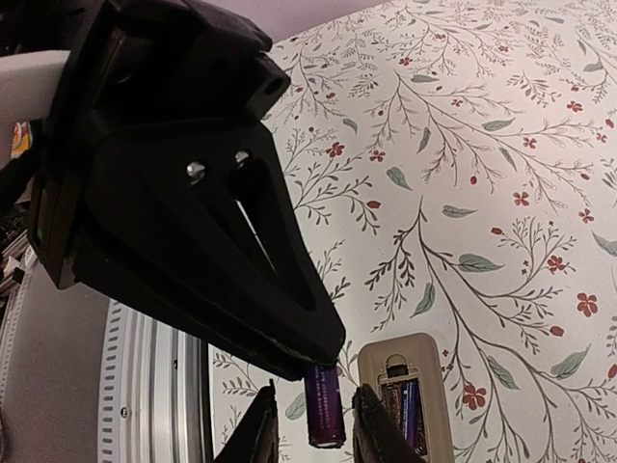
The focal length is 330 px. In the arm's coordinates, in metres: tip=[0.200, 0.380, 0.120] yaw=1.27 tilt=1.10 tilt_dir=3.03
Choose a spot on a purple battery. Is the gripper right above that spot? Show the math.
Purple battery: pixel (324, 409)
Going straight down, the gripper lands at: (380, 412)
Error right in the image ~ 0.007 m, ignoring height (the point only appears left of the landing spot because of the viewpoint)
Error up in the image ~ -0.004 m
Image right, in the arm's axes = (cos(yaw), sin(yaw)) = (cos(1.27), sin(1.27)) = (0.296, 0.955)
Image up, in the arm's axes = (-sin(yaw), cos(yaw)) = (-0.955, 0.296)
Move = error right * image right + error up * image up = 0.007 * (0.296, 0.955) + (-0.004) * (-0.955, 0.296) = (0.006, 0.006) m
New position = tip + move = (0.200, 0.380) + (0.006, 0.006) = (0.206, 0.386) m
Distance to move = sqrt(0.006**2 + 0.006**2) = 0.008 m
Lined up (within 0.02 m)? 0.008 < 0.02, so yes
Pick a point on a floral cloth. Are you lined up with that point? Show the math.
Floral cloth: pixel (444, 129)
Going straight down, the gripper lands at: (380, 412)
Error right in the image ~ 0.094 m
Error up in the image ~ 0.222 m
Image right, in the arm's axes = (cos(yaw), sin(yaw)) = (cos(1.27), sin(1.27)) = (0.296, 0.955)
Image up, in the arm's axes = (-sin(yaw), cos(yaw)) = (-0.955, 0.296)
Move = error right * image right + error up * image up = 0.094 * (0.296, 0.955) + 0.222 * (-0.955, 0.296) = (-0.184, 0.155) m
New position = tip + move = (0.200, 0.380) + (-0.184, 0.155) = (0.016, 0.535) m
Distance to move = sqrt((-0.184)**2 + 0.155**2) = 0.241 m
Lined up (within 0.02 m)? 0.241 >= 0.02, so no
